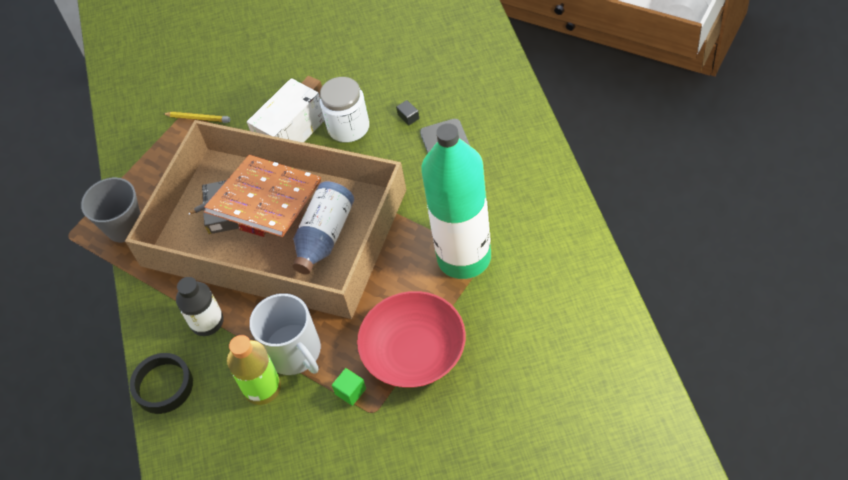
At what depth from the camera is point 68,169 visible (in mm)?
3045

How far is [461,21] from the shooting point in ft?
6.534

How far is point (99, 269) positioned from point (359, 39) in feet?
3.992

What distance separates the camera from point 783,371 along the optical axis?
2.464 m

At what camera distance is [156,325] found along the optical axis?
5.523ft

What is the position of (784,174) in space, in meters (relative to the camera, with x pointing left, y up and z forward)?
(-0.949, 0.172, 2.774)

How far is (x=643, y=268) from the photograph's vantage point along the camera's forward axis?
2.659 meters

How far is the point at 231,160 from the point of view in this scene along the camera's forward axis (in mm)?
1854

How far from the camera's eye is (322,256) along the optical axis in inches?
66.27

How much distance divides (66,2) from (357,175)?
5.146ft

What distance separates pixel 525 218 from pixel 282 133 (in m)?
0.439

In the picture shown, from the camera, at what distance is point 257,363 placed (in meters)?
1.506

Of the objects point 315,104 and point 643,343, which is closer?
point 643,343

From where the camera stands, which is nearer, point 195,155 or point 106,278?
point 195,155

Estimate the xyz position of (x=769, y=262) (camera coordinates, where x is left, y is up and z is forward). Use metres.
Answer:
(-0.862, -0.056, 2.631)

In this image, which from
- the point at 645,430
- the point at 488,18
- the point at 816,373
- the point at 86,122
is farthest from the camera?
the point at 86,122

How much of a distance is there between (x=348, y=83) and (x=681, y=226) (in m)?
1.234
